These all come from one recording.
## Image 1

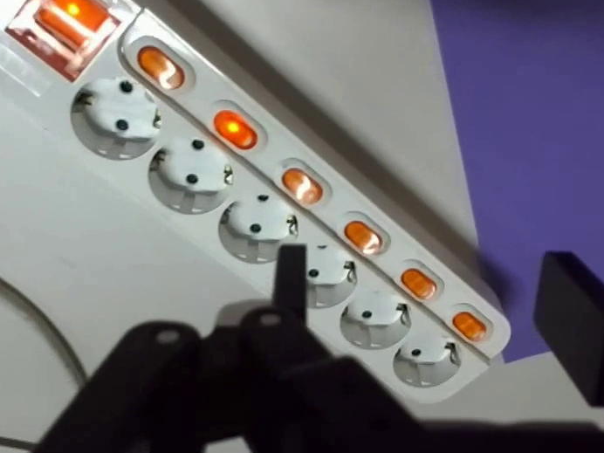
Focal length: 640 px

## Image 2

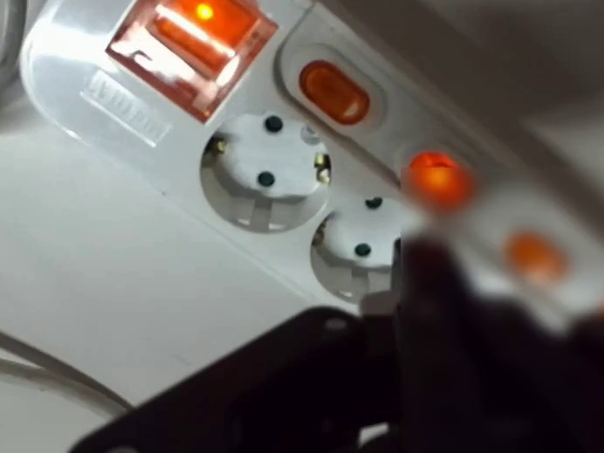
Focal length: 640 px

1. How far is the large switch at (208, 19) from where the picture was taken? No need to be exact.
17 cm.
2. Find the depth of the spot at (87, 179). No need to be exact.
24 cm.
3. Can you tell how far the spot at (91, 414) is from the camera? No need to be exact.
29 cm.
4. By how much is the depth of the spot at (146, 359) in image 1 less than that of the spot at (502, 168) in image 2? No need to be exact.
8 cm.
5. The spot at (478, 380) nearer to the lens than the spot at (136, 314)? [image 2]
Yes.
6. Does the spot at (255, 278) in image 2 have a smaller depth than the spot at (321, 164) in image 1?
Yes.
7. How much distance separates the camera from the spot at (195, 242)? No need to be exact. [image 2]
25 cm.
